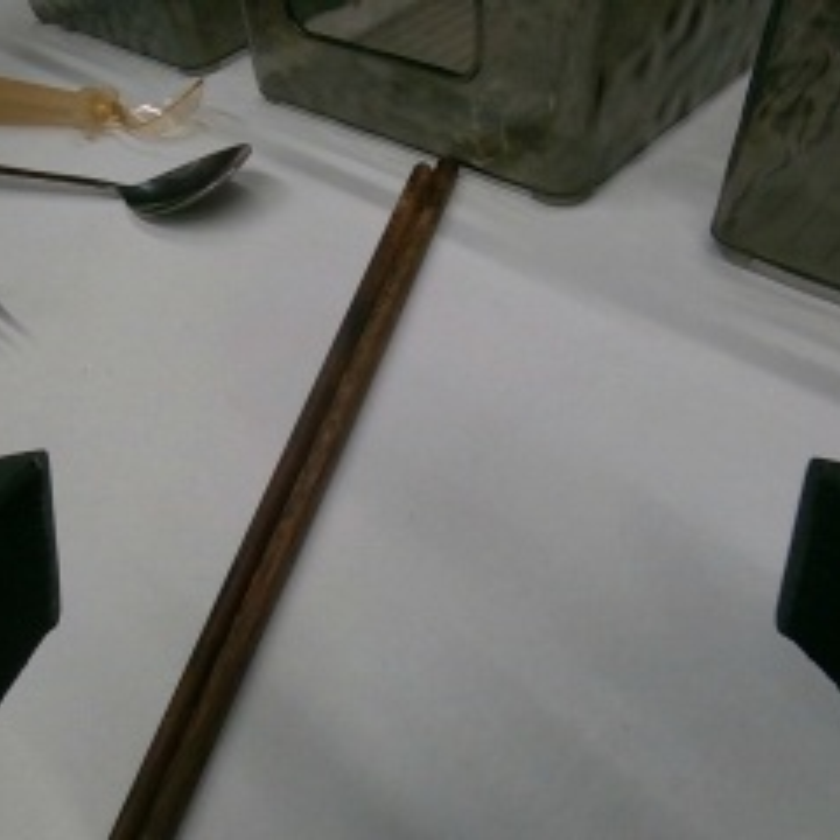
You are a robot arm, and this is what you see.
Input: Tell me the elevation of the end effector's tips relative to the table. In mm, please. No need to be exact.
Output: around 47 millimetres
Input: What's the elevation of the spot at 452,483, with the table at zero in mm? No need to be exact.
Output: around 0 millimetres
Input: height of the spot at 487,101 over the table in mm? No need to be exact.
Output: around 27 millimetres
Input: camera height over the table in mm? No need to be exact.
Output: around 136 millimetres
